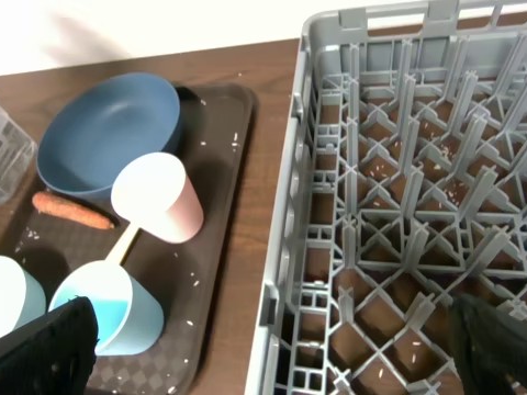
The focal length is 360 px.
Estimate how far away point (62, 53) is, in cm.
62.6
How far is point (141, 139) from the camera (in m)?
0.496
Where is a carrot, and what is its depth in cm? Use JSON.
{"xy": [52, 204], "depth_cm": 44.4}
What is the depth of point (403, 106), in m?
0.373
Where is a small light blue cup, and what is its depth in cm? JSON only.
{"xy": [132, 301], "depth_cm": 28.9}
